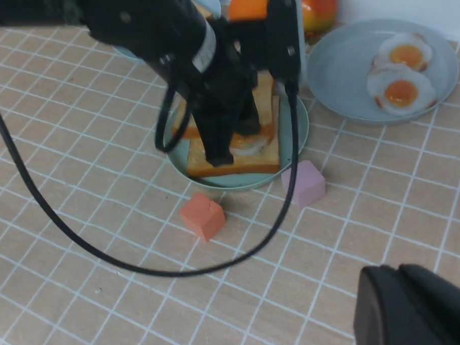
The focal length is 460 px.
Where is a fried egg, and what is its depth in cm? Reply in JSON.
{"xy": [402, 92], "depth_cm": 57.6}
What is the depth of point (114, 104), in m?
0.69
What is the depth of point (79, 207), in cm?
59.3
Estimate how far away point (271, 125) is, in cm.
54.2
